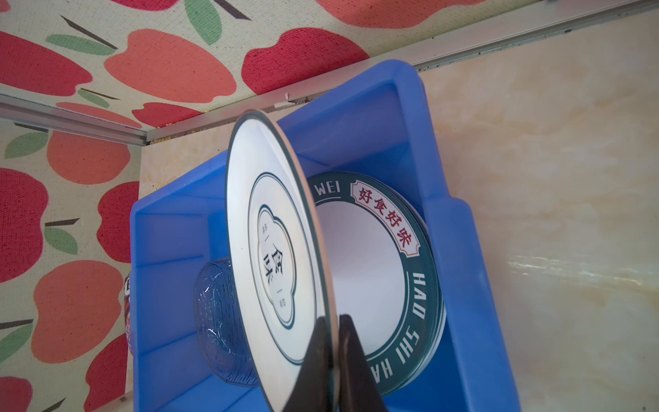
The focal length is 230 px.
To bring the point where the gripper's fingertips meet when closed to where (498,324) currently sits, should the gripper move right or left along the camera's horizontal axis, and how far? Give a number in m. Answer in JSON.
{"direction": "right", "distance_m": 0.071}

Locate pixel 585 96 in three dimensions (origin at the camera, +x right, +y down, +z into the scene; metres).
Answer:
(0.171, -0.064, 0.156)

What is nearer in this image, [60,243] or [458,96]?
[458,96]

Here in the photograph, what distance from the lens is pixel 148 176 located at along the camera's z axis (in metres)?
0.497

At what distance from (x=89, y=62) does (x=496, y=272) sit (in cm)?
51.3

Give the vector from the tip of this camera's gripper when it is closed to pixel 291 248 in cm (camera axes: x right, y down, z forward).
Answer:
(-2.3, -2.2, 4.1)

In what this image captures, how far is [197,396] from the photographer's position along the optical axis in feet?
0.903

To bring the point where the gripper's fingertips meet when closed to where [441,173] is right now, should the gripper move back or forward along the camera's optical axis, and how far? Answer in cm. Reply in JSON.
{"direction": "forward", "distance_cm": 1.7}

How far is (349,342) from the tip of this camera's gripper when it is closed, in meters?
0.022

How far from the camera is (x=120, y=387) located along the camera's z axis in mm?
541

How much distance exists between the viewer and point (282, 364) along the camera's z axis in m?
0.154

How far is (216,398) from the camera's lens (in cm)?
26.9

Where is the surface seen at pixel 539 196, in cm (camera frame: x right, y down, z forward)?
(14.8, 0.0, 16.5)

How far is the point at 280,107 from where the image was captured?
326mm

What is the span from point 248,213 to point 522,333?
0.219 metres

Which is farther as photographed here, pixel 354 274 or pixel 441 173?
pixel 354 274

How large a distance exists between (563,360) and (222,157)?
29.1 centimetres

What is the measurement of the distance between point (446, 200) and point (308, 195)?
0.068m

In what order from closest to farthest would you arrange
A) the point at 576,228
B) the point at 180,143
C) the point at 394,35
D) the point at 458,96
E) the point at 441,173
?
the point at 441,173
the point at 576,228
the point at 458,96
the point at 394,35
the point at 180,143

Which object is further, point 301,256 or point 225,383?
point 225,383

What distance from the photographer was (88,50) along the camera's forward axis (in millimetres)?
281

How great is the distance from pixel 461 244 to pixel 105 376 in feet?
2.598

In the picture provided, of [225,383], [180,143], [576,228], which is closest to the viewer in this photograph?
[576,228]

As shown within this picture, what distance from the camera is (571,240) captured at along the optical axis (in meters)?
0.155

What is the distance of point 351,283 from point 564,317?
146 millimetres

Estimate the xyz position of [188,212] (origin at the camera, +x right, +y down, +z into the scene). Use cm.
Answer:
(-20.4, 2.0, 32.4)

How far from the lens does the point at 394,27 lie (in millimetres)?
225
